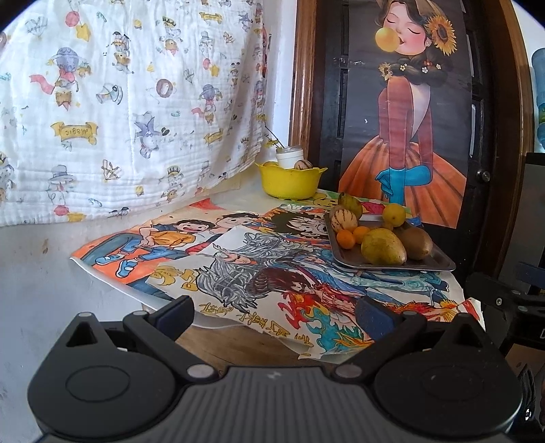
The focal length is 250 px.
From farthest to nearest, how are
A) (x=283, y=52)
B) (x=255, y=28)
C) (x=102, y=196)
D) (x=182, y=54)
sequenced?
(x=283, y=52)
(x=255, y=28)
(x=182, y=54)
(x=102, y=196)

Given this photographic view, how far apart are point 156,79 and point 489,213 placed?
126.8 cm

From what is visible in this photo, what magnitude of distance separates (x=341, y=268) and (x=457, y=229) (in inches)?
38.15

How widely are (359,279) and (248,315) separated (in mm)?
175

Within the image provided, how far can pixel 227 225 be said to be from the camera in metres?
0.483

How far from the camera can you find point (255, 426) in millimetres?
41

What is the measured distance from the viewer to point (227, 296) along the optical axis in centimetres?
23.2

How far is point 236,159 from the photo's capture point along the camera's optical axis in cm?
63.3

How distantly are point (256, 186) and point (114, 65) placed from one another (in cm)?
61.7

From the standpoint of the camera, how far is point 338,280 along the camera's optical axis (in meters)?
0.301

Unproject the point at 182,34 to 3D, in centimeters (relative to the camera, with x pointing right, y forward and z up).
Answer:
(-16.9, 33.0, 37.1)

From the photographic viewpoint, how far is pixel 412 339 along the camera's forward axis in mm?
73

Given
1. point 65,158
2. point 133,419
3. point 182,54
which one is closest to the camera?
point 133,419

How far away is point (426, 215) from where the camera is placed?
97.8 cm

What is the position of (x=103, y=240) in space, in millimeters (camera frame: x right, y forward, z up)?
(-260, 323, -7)

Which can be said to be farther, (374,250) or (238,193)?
(238,193)

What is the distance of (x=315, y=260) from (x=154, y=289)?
20.9cm

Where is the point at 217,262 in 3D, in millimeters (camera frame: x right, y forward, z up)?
(-73, 318, -34)

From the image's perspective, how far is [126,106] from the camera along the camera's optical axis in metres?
0.285

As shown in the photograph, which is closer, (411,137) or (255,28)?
(255,28)

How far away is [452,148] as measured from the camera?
849 millimetres

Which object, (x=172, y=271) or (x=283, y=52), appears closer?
(x=172, y=271)

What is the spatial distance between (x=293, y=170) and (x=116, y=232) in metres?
0.470
